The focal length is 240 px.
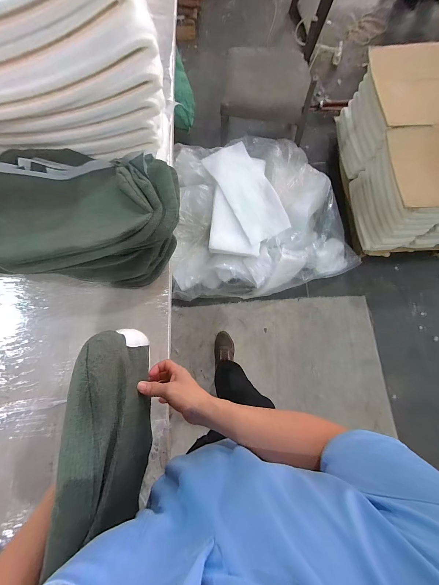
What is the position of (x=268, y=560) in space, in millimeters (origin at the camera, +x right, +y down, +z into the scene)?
(38, 208, 185)

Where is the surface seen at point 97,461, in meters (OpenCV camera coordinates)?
(-0.149, 0.206, 0.290)

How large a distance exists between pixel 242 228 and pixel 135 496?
3.678 ft

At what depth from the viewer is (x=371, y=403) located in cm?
121.1

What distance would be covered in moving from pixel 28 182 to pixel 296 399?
55.60 inches

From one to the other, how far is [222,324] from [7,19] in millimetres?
1249

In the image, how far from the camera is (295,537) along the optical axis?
19.4 cm

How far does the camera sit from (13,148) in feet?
2.002

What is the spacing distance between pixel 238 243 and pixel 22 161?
0.865m

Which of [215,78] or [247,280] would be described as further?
[215,78]

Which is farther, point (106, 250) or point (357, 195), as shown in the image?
point (357, 195)

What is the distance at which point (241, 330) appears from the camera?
139.0 cm

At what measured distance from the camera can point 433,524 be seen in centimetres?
17.8

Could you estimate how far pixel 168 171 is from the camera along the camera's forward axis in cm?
58.2

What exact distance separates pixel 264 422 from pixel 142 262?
1.522ft

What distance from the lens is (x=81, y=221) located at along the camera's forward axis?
59.2cm

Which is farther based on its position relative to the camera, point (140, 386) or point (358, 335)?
point (358, 335)

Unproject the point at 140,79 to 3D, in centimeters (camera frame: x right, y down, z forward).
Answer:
(-17.8, -48.2, 53.8)

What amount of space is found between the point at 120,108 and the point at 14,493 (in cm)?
95.2

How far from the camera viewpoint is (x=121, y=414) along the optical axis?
0.352 metres

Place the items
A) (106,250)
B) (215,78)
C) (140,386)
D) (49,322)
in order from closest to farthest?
(140,386) < (106,250) < (49,322) < (215,78)

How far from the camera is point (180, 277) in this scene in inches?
54.07

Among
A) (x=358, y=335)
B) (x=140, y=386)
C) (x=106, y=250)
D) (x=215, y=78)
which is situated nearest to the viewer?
(x=140, y=386)
